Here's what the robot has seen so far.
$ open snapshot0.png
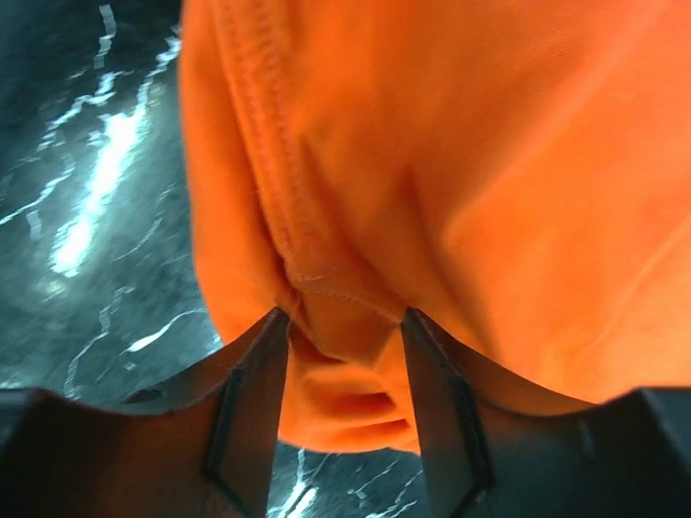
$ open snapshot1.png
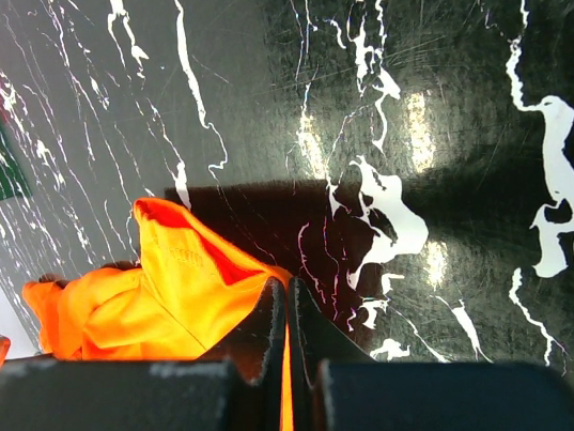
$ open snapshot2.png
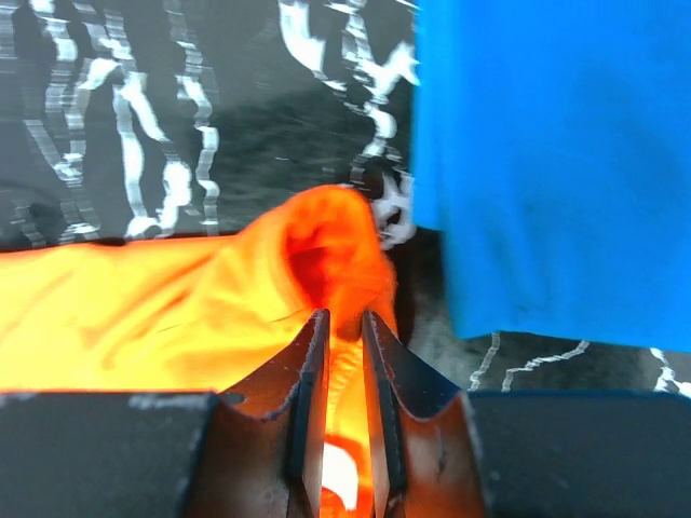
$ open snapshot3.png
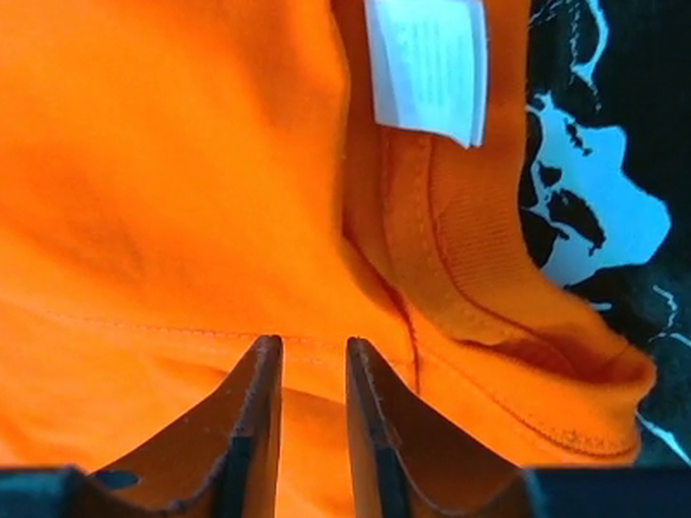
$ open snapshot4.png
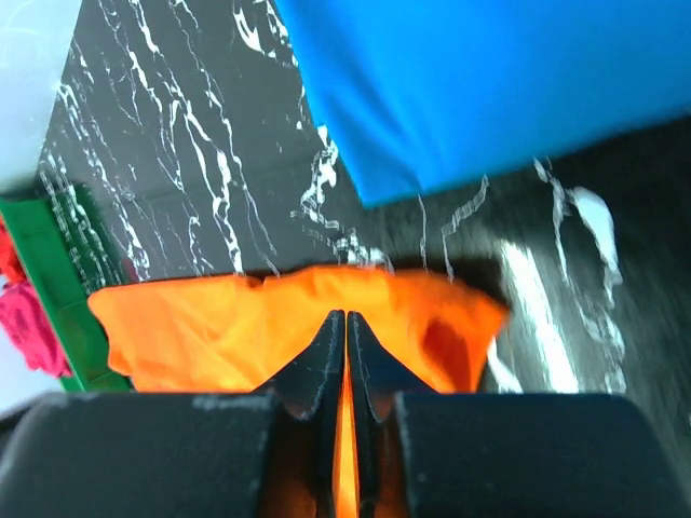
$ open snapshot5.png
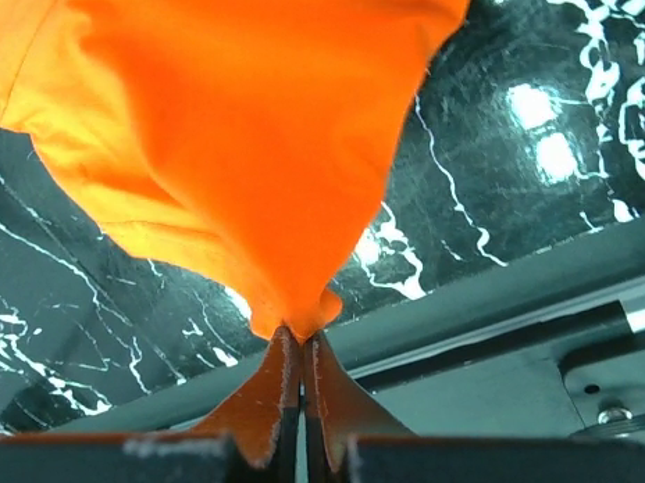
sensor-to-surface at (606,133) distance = 0.188 m
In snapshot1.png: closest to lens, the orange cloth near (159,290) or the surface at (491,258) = The surface at (491,258)
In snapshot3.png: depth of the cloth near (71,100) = 0.169 m
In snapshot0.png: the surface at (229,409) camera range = 0.078 m
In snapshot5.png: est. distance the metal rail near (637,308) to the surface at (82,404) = 0.300 m
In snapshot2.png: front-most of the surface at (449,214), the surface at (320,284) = The surface at (449,214)
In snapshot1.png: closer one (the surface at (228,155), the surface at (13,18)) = The surface at (228,155)
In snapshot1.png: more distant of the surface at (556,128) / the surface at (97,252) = The surface at (97,252)
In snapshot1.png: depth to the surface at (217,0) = 0.162 m
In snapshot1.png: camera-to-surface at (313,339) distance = 0.087 m
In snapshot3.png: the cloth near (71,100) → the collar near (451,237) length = 0.102 m
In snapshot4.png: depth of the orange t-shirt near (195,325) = 0.389 m
